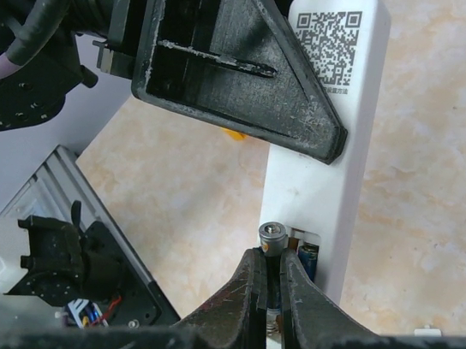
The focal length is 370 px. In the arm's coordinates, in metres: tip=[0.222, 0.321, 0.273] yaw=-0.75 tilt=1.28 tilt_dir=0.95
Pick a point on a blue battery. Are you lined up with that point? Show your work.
Blue battery: at (309, 250)
Where the gripper would land if lowered straight down: (273, 257)
Offset right in the image ≈ 0.016 m
Offset up in the image ≈ 0.001 m
Image right, in the arm's axes = (cos(yaw), sin(yaw)) = (cos(-0.75), sin(-0.75)) = (0.732, -0.682)
Image up, in the arm's axes = (-sin(yaw), cos(yaw)) = (0.682, 0.732)
Move = offset right * image right + offset up * image up = 0.016 * (0.732, -0.682) + 0.001 * (0.682, 0.732) = (0.012, -0.010) m
Goal = tip + move = (0.222, 0.321) + (0.012, -0.010) = (0.234, 0.311) m
Length of the move = sqrt(0.012^2 + (-0.010)^2) = 0.016 m
Lined up (within 0.02 m)? 0.016 < 0.02, so yes
